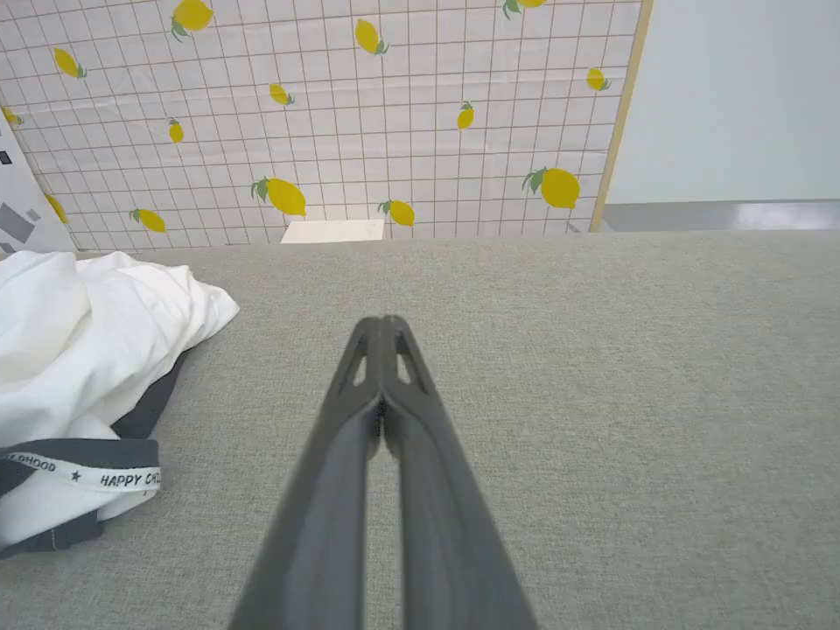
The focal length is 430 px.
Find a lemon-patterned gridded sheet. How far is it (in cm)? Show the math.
Location: (220, 119)
Endpoints: (12, 125), (614, 125)
Span in pixels = 614 − 12 = 602 px
Real span ≈ 125.0 cm
Distance = focal length × real span ÷ span in pixels = 430 × 125.0 ÷ 602 = 89.3 cm
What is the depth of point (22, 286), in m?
0.24
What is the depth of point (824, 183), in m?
1.02
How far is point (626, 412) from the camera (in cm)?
25.4
